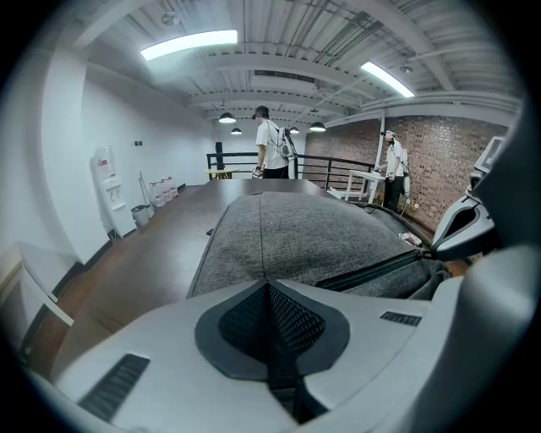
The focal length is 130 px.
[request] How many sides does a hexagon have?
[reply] A hexagon has six sides.
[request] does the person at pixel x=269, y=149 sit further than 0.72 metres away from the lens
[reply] yep
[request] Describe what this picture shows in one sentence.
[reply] A fisheye view shows a dark gray fabric item on a brown table in front of a gripper, with two people in white tops standing farther back in an industrial-style room.
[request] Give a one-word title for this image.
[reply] Workspace
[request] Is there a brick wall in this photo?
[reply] Yes, there is a brick wall on the right side of the room.
